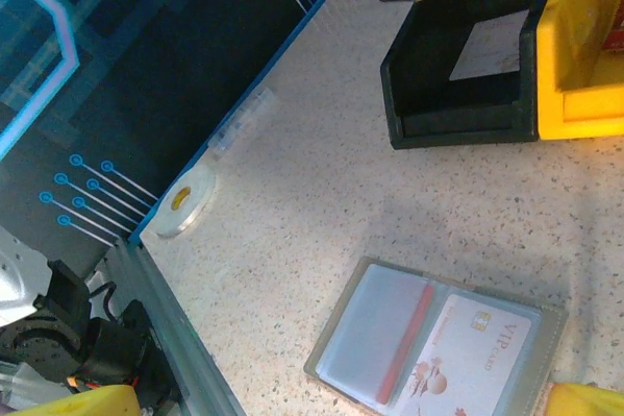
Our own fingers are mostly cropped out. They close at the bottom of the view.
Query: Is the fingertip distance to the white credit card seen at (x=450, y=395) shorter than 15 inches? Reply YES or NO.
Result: YES
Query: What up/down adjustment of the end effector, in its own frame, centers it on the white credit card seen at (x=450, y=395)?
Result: down: 4.2 inches
